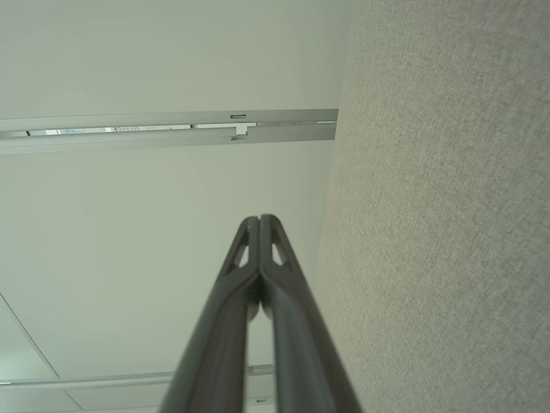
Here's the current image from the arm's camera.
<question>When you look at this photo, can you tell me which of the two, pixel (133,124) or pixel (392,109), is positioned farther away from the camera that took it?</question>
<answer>Pixel (133,124).</answer>
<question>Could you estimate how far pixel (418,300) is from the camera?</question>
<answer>23 cm.</answer>
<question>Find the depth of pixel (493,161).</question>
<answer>16 cm.</answer>
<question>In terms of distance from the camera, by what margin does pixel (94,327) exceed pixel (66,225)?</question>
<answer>23 cm.</answer>
